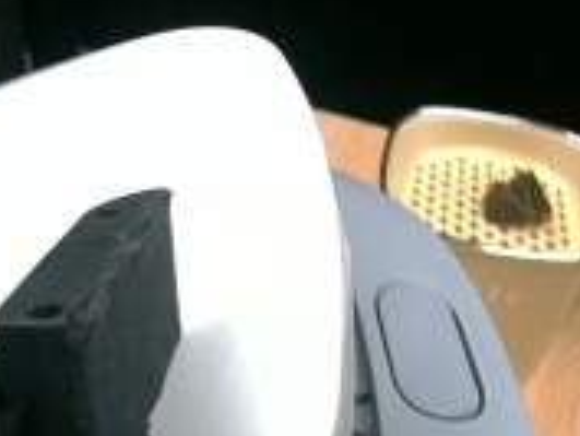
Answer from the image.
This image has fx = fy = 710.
### How far does the spot at (319, 18) lie from the point of view of this shot? Tell me briefly.
Roughly 1.336 metres from the viewpoint.

### Guess how far the spot at (371, 21) is from the lens. Tell me briefly.
Estimated at 1.257 metres.

### Depth check: is the spot at (463, 83) in front of the spot at (381, 214) from the camera's point of view? Yes or no?
No.

### The spot at (411, 395) further away than the spot at (129, 11)? Yes or no?
No.

### i need the depth for the spot at (476, 263)
Tell me briefly.
0.382 metres or so.

### In the actual world, the spot at (463, 83) is how far from the spot at (381, 214)? Tell me briefly.
It comes to 1.031 metres.

